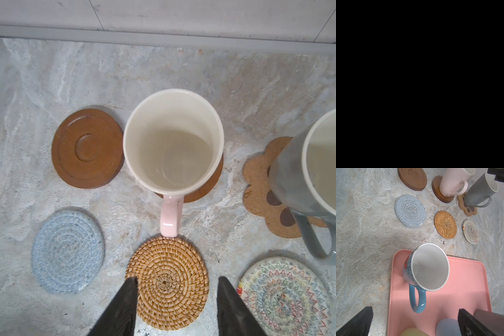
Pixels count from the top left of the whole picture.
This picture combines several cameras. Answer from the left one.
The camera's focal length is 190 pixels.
Which way is the paw coaster near (257, 174) from the fingertips, left or right, and how far? Roughly is fine. Reply in plain English.
With respect to the gripper tips, the lateral displacement of the paw coaster near (257, 174) is 111 mm to the right.
So how far away from us is the paw coaster near (257, 174) in this picture? Roughly is fine. Reply in plain English.
The paw coaster near (257, 174) appears at a camera distance of 242 mm.
